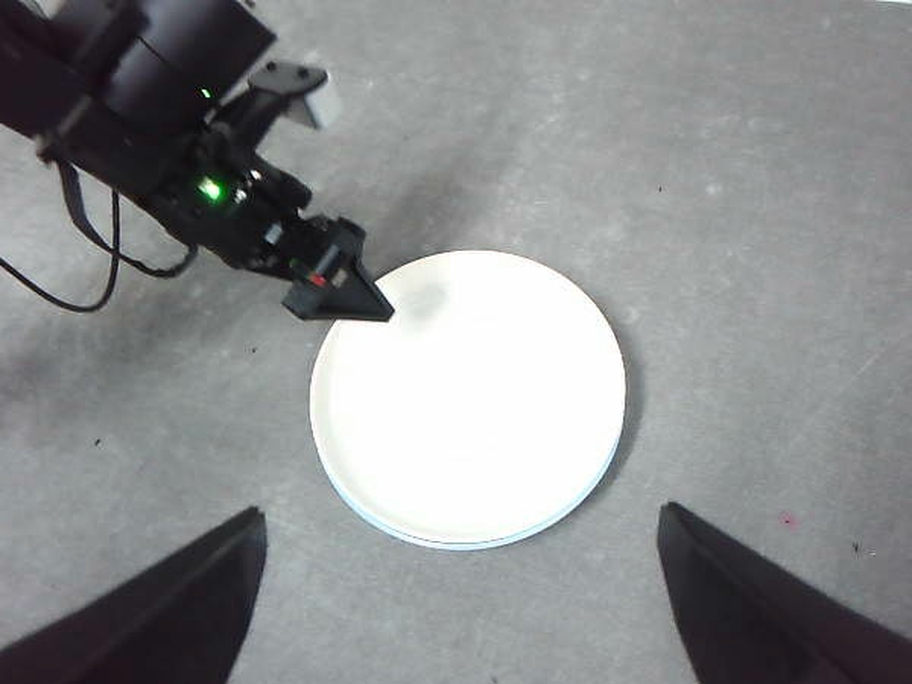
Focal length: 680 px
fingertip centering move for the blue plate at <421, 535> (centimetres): left by 2.4 / down by 16.8
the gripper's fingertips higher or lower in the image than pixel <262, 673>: higher
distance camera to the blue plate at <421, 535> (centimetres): 40.2
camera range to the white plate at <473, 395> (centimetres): 46.3
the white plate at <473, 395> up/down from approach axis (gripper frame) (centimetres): down by 11.6
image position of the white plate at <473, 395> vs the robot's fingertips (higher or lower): higher
